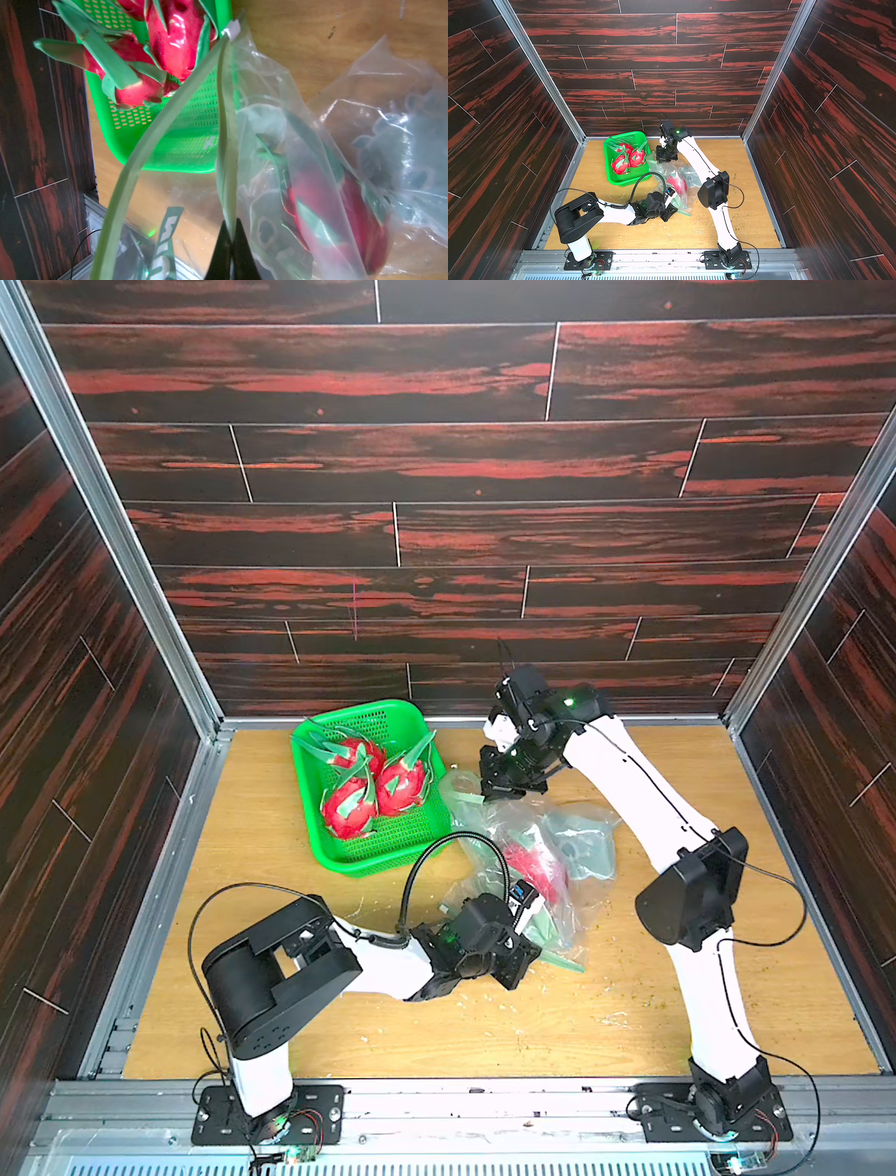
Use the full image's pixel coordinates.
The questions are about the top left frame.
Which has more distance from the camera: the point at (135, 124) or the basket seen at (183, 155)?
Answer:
point at (135, 124)
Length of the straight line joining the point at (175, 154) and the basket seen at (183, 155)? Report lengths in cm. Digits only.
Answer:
1.9
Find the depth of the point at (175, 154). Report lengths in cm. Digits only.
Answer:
25.2
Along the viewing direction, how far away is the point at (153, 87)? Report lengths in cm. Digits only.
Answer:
23.8
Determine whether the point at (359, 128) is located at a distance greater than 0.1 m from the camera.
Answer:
yes
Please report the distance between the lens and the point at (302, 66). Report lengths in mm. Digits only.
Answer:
219
